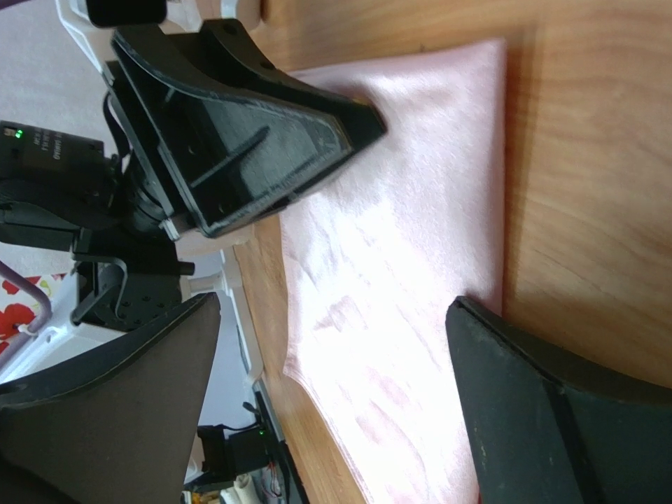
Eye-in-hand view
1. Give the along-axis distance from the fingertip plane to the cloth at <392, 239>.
~1.8 in.
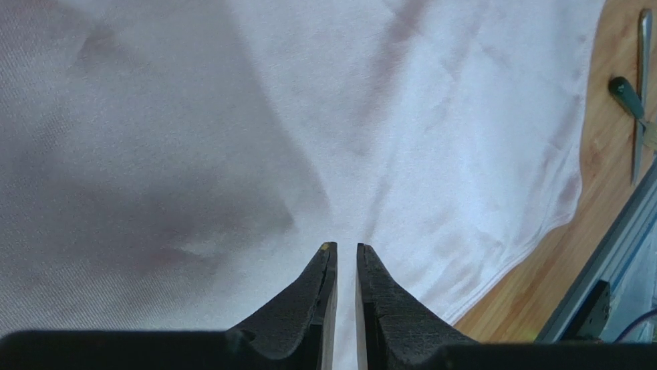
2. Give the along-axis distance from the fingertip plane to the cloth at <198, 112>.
~0.9 in.
